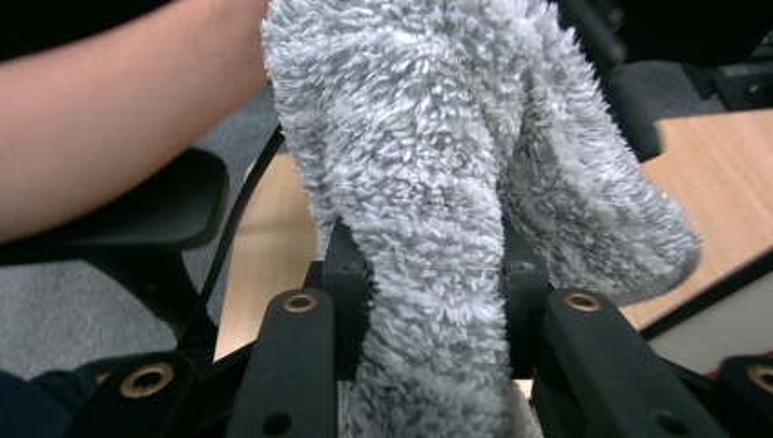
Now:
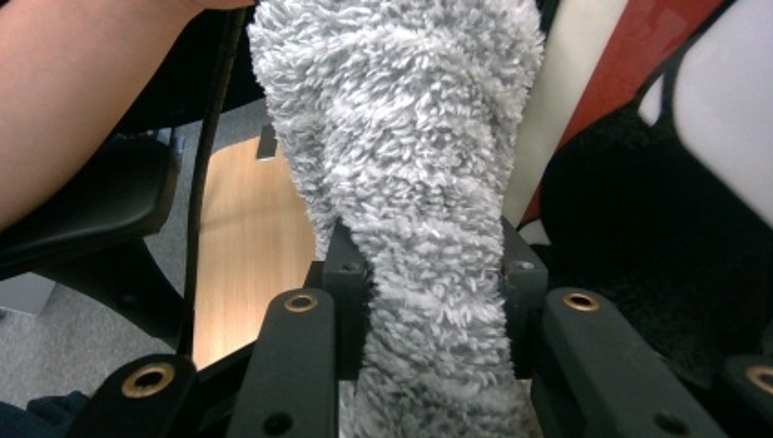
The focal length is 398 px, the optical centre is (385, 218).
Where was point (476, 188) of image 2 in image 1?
moved
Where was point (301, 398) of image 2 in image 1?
on the gripper
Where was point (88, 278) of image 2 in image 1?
[122, 267]
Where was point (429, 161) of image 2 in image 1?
moved
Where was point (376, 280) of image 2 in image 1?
moved
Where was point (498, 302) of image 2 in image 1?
moved
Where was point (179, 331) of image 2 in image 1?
[191, 321]
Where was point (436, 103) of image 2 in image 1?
moved
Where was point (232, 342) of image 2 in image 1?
hidden
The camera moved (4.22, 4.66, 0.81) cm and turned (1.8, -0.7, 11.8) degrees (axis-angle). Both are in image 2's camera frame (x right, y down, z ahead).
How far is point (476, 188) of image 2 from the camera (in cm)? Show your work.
Match in image 1: it moved, so can't triangulate
Depth by eye ≈ 8.0 cm
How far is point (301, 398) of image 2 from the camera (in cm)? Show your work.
Match in image 1: it moves with the camera, so can't triangulate
Depth by eye ≈ 5.1 cm
